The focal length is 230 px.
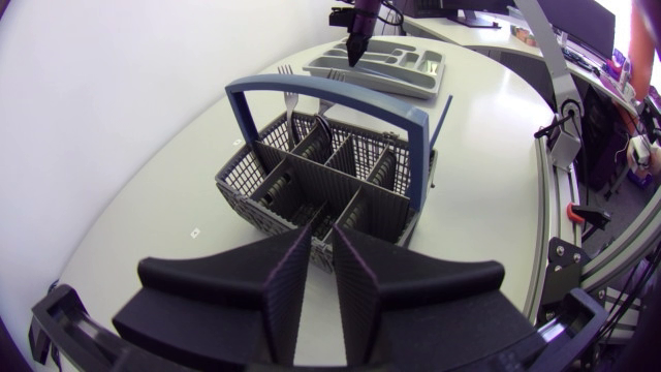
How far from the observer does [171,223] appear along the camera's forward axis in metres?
0.380

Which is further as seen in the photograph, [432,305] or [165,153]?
[165,153]

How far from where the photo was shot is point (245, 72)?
2.519 ft

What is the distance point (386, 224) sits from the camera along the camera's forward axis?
241 mm

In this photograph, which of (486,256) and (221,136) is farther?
(221,136)

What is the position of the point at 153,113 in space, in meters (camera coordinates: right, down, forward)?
(-0.487, -0.161, 0.541)

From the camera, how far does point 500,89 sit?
49.2 centimetres

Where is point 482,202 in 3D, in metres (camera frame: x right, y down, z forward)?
(0.251, 0.052, 0.299)

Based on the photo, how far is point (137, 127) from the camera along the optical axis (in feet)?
1.682

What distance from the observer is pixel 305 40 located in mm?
947

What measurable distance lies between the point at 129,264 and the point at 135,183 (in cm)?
25.9

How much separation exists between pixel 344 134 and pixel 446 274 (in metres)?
0.267

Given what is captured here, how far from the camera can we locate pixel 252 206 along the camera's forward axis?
23.8 centimetres

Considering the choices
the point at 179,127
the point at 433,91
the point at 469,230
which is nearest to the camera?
the point at 469,230

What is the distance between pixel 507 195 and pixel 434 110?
253mm

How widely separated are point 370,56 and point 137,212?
78.5 cm

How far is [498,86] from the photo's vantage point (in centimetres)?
50.3

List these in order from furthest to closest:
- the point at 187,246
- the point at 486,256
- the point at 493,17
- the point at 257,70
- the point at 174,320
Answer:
the point at 493,17 → the point at 257,70 → the point at 187,246 → the point at 486,256 → the point at 174,320

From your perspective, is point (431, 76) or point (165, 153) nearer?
point (431, 76)

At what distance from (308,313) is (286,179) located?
171 mm

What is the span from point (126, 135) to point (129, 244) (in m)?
0.316

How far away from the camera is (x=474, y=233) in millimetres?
271

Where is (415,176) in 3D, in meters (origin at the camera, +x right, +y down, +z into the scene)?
(0.069, 0.006, 0.162)
